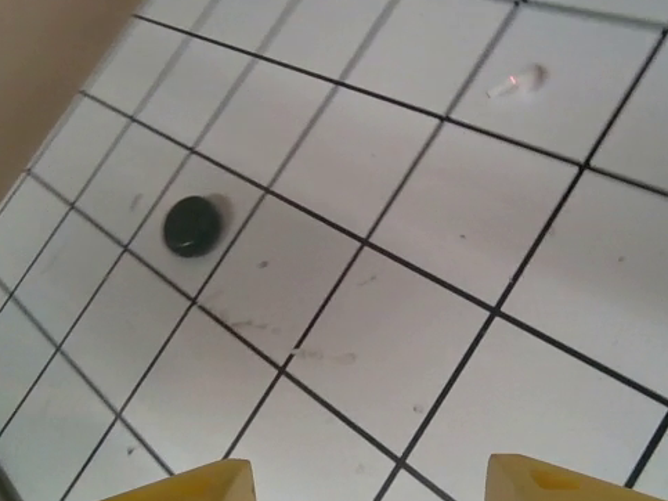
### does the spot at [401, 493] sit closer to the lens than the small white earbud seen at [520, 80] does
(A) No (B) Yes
(B) Yes

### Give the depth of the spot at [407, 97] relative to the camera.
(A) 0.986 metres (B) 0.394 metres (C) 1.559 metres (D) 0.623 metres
(B) 0.394 metres

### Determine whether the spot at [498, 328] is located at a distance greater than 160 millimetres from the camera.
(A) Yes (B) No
(A) Yes

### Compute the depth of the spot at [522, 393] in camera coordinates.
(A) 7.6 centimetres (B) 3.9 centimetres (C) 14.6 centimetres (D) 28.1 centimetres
(D) 28.1 centimetres

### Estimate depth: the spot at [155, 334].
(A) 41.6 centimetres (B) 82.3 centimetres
(A) 41.6 centimetres

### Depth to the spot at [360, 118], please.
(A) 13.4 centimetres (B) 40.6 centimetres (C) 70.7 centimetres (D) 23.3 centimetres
(B) 40.6 centimetres

